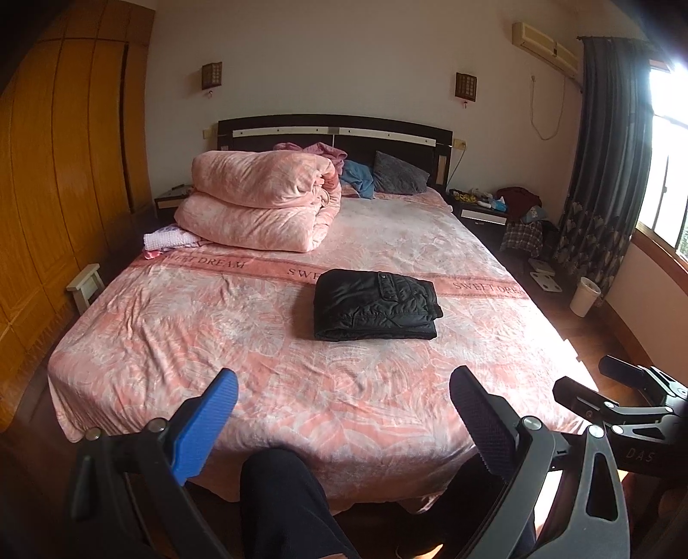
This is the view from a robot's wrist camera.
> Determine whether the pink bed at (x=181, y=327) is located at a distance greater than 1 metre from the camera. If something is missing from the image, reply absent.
no
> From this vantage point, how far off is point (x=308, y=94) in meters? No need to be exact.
around 1.7 metres
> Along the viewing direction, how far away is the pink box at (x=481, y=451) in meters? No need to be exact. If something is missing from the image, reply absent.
absent
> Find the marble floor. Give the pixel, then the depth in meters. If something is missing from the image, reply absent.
absent
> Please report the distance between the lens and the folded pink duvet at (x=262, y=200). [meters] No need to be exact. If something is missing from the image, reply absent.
around 0.9 metres
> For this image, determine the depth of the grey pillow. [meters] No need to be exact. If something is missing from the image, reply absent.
around 1.8 metres
